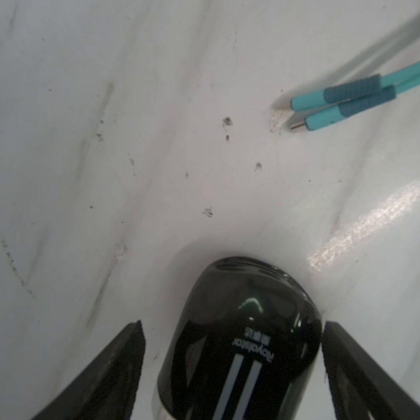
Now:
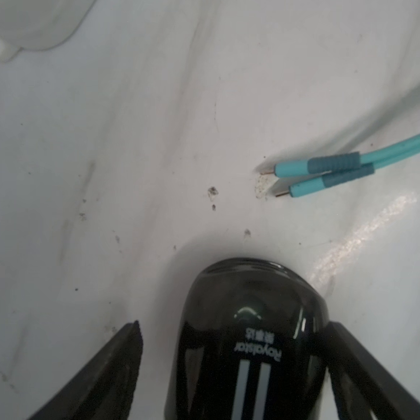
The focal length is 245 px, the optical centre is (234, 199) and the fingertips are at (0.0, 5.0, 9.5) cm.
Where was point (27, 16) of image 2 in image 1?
out of view
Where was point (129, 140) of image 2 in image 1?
[147, 63]
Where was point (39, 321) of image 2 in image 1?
[55, 234]
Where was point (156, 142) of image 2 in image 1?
[174, 68]
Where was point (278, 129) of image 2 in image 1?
[298, 62]
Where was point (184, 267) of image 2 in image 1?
[194, 194]
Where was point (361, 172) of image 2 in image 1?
[380, 99]
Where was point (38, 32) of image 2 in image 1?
out of view
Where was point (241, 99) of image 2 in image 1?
[262, 29]
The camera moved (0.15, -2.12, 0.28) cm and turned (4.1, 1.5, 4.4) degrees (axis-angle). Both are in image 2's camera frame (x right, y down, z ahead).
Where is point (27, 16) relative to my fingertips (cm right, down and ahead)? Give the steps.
Same point in image 1: out of view, so can't triangulate
Depth ~ 8.9 cm
Right of the camera ~ -7.6 cm
Down from the camera ~ -6.3 cm
From the fingertips = (right, down, depth) - fingertips = (-7.6, -6.3, 8.9) - (0.0, 5.0, 9.5) = (-7.6, -11.3, -0.6) cm
Between the fingers? no
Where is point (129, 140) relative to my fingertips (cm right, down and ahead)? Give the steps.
Same point in image 1: (147, 63)
Lens distortion: small, but non-square pixels can throw off triangulation
Depth ~ 10.9 cm
Right of the camera = (x - centre x) * depth / focal length = (129 - 234) * 10.9 / 245 = -4.7 cm
Down from the camera = (y - centre y) * depth / focal length = (140 - 199) * 10.9 / 245 = -2.6 cm
From the fingertips = (right, down, depth) - fingertips = (-4.7, -2.6, 10.9) - (0.0, 5.0, 9.5) = (-4.7, -7.6, 1.4) cm
Between the fingers? no
